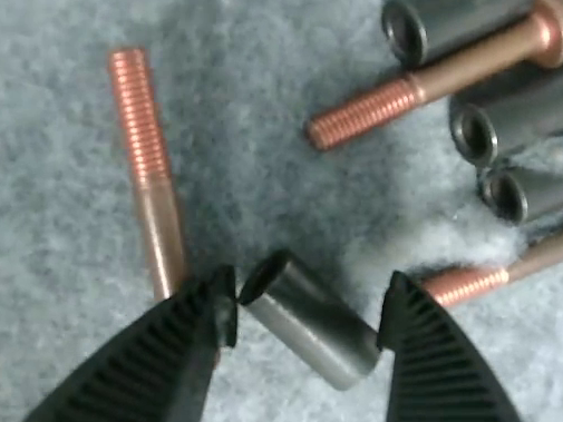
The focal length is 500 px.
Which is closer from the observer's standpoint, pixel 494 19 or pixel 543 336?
pixel 494 19

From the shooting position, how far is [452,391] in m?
0.088

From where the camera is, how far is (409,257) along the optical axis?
14.1 centimetres

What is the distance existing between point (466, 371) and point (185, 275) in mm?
65

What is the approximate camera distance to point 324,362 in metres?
0.126

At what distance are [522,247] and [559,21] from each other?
0.193 ft

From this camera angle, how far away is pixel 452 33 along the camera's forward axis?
0.391ft

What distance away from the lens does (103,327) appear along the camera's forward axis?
129mm

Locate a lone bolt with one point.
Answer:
(148, 203)

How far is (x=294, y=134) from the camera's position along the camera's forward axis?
130 mm

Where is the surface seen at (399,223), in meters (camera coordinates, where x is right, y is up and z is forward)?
(0.032, -0.003, 0.139)

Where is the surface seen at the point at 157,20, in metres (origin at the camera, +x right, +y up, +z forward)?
(-0.030, 0.046, 0.119)

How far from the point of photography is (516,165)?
0.131m

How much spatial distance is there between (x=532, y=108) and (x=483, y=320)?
6.1 centimetres

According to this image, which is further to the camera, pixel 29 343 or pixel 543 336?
pixel 543 336

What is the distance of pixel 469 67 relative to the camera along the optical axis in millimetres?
125

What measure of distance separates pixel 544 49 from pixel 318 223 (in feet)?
0.238
